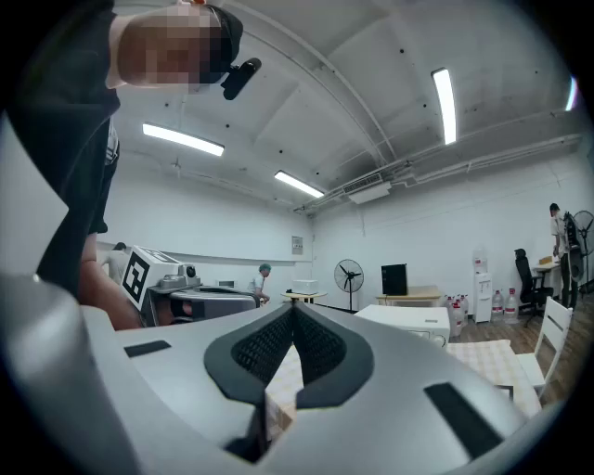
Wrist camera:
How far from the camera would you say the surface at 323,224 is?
It's roughly 14.8 feet from the lens.
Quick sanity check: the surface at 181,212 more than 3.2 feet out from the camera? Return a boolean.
true
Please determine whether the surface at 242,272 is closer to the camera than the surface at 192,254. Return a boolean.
false
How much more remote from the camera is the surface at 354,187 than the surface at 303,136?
Around 2.3 feet deeper.
